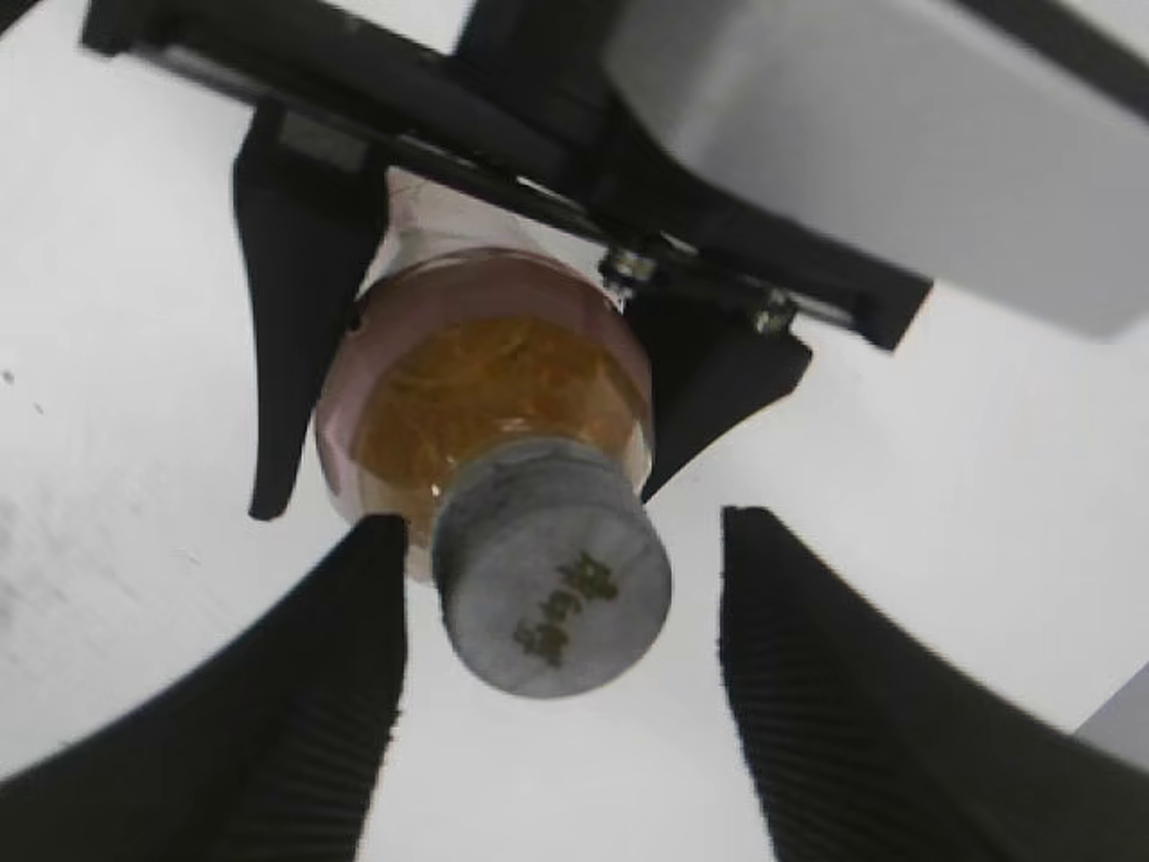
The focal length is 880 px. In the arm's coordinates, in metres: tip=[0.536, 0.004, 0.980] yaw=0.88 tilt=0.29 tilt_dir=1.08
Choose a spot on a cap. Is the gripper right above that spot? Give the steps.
Cap: pixel (552, 568)
Going straight down, the gripper lands at: (570, 582)
Gap right in the image ≈ -0.006 m
Gap up in the image ≈ 0.011 m
Image right, in the arm's axes = (cos(yaw), sin(yaw)) = (cos(0.88), sin(0.88)) = (0.637, 0.771)
Image up, in the arm's axes = (-sin(yaw), cos(yaw)) = (-0.771, 0.637)
Move = gap right · image right + gap up · image up = -0.006 · (0.637, 0.771) + 0.011 · (-0.771, 0.637) = (-0.012, 0.002) m
New position = tip + move = (0.536, 0.004) + (-0.012, 0.002) = (0.524, 0.006) m
Length of the move = √((-0.012)² + 0.002²) = 0.012 m
Lined up (within 0.02 m)? 0.012 < 0.02, so yes
